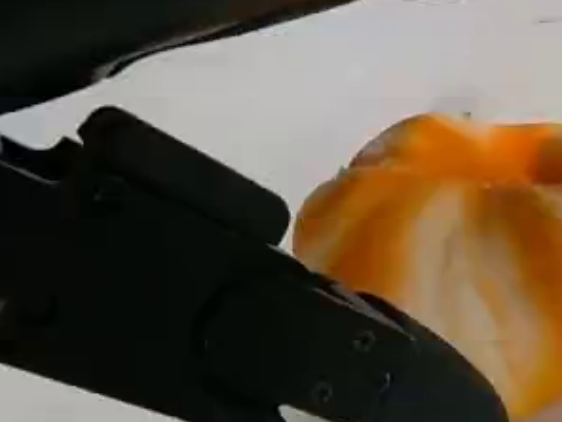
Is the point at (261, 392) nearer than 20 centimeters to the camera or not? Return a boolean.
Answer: True
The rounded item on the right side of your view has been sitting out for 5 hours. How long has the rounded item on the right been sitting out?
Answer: 5 hours
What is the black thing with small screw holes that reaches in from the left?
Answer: It is one of my own gripper's jaws.
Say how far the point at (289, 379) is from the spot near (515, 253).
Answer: Close to 8.7 centimeters.
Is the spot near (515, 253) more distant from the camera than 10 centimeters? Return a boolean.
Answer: True
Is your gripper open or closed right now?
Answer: My gripper is open, with a gap between its two dark jaws.
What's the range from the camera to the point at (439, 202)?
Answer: About 18.0 centimeters.
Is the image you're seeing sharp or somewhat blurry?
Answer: Somewhat blurry
